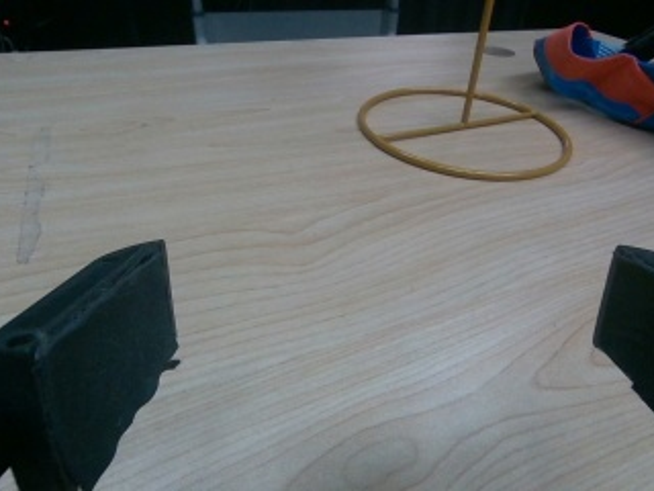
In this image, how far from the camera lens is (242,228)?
227 millimetres

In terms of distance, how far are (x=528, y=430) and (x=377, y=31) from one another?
6.435 feet

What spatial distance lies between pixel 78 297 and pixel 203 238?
155 millimetres

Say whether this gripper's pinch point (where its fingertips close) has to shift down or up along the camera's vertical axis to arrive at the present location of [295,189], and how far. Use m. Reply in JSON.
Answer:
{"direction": "up", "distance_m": 0.040}

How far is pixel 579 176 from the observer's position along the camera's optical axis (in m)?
0.286

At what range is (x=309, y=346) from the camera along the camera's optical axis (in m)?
0.169

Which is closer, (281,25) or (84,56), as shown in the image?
(84,56)

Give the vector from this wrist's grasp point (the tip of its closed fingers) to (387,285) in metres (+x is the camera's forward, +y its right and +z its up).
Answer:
(0.084, 0.013, -0.010)

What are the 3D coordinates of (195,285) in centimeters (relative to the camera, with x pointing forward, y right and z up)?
(19.3, -5.6, -1.7)

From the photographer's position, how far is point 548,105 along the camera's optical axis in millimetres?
391

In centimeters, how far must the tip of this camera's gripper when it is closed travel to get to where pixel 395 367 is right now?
6.3

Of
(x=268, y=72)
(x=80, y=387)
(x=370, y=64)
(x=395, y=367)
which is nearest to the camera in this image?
(x=80, y=387)

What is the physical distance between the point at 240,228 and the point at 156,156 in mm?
97

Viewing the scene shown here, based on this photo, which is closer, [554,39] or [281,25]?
[554,39]

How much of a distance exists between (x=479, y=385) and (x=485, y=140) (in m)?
0.221

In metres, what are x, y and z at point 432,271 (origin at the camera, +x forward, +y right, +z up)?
(0.206, 0.049, -0.012)

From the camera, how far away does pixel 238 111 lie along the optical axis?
34.7 cm

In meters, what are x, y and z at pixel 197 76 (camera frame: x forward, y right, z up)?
(0.409, -0.118, 0.154)

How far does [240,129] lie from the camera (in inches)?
12.60

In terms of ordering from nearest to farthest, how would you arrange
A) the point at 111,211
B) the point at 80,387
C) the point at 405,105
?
the point at 80,387
the point at 111,211
the point at 405,105

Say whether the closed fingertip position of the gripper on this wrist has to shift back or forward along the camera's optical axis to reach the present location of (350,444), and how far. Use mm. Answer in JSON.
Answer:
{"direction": "forward", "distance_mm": 26}

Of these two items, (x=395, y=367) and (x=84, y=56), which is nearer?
(x=395, y=367)

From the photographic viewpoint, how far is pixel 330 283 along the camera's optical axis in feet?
0.647

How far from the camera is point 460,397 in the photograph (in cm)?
15.3

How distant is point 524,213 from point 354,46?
0.354 m

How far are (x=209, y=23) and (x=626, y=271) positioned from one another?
1773 millimetres

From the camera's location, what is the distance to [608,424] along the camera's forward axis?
0.479 ft
